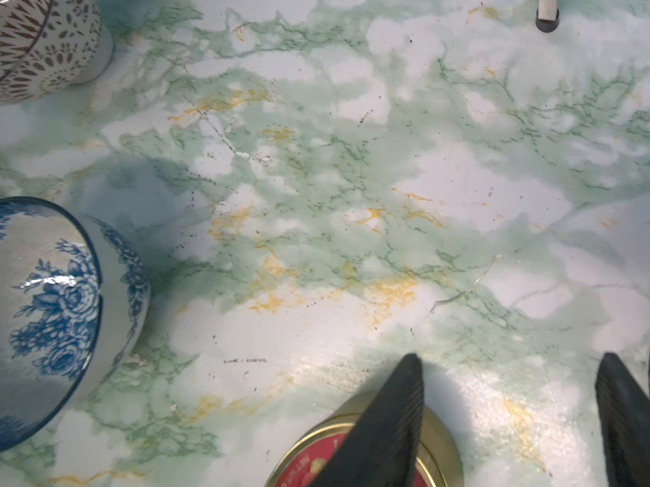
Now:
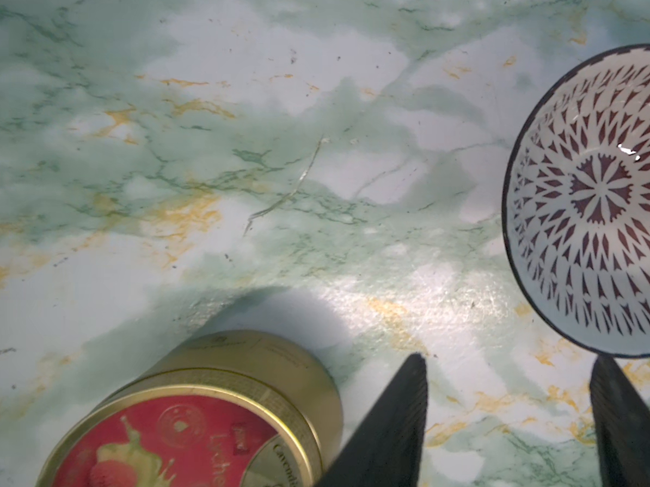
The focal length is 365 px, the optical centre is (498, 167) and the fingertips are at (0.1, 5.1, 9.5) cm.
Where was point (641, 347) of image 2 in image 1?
out of view
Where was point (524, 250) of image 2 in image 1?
out of view
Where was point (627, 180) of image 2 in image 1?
out of view
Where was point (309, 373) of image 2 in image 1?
[448, 451]
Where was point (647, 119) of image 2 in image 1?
out of view
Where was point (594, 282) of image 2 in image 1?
out of view
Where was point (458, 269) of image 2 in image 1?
[584, 394]
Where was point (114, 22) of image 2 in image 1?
[389, 153]
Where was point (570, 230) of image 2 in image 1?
out of view
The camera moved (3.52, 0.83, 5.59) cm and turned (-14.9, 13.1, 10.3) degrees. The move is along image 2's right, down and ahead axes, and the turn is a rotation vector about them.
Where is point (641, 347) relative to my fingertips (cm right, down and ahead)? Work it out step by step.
Same point in image 1: out of view, so can't triangulate
Estimated depth ≈ 15.3 cm
Right of the camera ≈ 6.0 cm
Down from the camera ≈ 7.1 cm
From the fingertips = (right, down, depth) - fingertips = (6.0, 7.1, 15.3) - (0.1, 5.1, 9.5) = (5.9, 2.0, 5.8) cm
Is that point where the fingertips would close? no
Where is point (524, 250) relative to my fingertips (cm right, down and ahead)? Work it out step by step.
Same point in image 1: out of view, so can't triangulate
Estimated depth ≈ 15.4 cm
Right of the camera ≈ 1.1 cm
Down from the camera ≈ 3.3 cm
From the fingertips = (right, down, depth) - fingertips = (1.1, 3.3, 15.4) - (0.1, 5.1, 9.5) = (1.0, -1.8, 5.9) cm
Is that point where the fingertips would close? no
